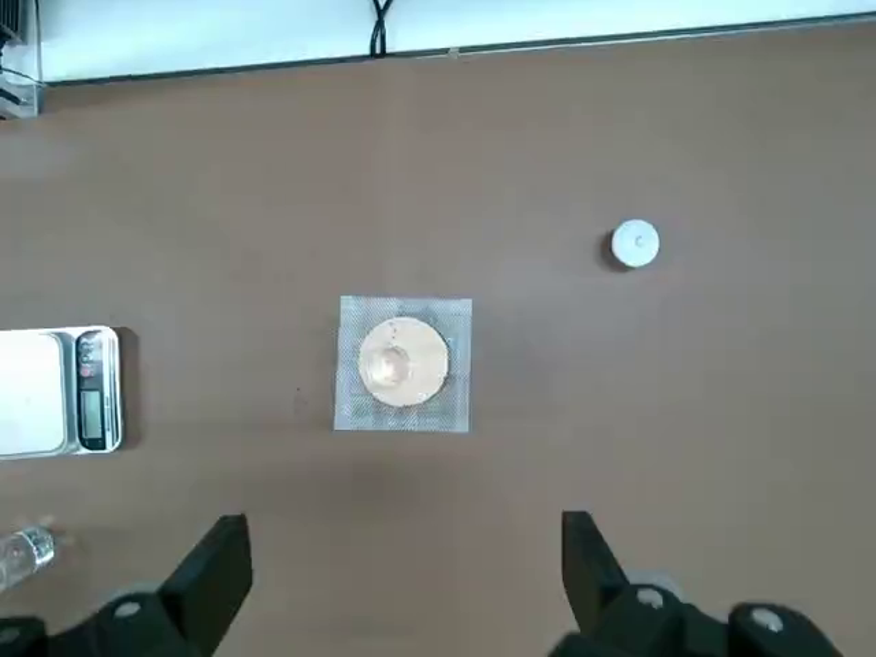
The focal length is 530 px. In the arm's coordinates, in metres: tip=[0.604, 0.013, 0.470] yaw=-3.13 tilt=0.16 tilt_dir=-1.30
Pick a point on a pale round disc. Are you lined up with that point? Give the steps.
Pale round disc: pixel (403, 355)
Where the gripper would land: (447, 403)
Gap right in the image ≈ -0.040 m
Gap up in the image ≈ 0.045 m
Image right, in the arm's axes = (cos(yaw), sin(yaw)) = (cos(-3.13), sin(-3.13)) = (-1.000, -0.012)
Image up, in the arm's axes = (-sin(yaw), cos(yaw)) = (0.012, -1.000)
Move = gap right × image right + gap up × image up = -0.040 × (-1.000, -0.012) + 0.045 × (0.012, -1.000) = (0.041, -0.045) m
Goal = tip + move = (0.604, 0.013) + (0.041, -0.045) = (0.645, -0.032) m
Distance to move = √(0.041² + (-0.045)²) = 0.061 m
Lined up (within 0.02 m)? 0.061 ≥ 0.02, so no
